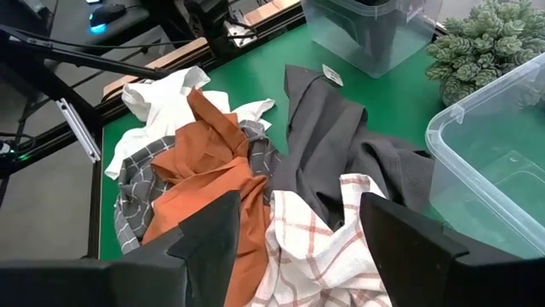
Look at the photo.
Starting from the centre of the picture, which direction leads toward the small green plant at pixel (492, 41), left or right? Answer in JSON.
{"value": "right"}

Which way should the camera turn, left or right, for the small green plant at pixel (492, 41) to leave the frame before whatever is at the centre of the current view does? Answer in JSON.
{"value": "left"}

